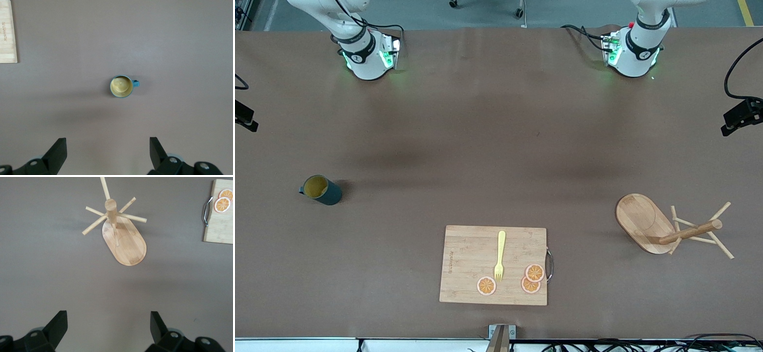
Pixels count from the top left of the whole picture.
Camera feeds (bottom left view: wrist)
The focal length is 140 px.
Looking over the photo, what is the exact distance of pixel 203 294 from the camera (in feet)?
2.033

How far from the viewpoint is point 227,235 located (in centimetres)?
56.9

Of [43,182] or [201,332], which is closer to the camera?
[43,182]

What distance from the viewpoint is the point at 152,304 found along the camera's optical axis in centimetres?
62.4

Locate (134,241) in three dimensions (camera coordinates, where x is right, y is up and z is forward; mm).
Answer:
(67, 99, 577)

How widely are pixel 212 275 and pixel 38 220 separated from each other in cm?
77.0

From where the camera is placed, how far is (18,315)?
62.7cm

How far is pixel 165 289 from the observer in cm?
61.5

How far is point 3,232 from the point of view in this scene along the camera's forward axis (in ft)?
1.894

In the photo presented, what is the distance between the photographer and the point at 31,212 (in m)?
0.568

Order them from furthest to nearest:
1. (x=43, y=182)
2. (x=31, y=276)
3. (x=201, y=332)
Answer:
1. (x=201, y=332)
2. (x=31, y=276)
3. (x=43, y=182)

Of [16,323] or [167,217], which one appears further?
[16,323]

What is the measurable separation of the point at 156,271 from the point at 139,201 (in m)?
0.295

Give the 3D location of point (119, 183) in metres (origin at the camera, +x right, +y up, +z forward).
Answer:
(0.006, 0.327, 0.556)

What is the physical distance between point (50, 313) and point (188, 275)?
0.632 metres

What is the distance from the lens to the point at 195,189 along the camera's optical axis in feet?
1.836

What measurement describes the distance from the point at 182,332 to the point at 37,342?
700mm
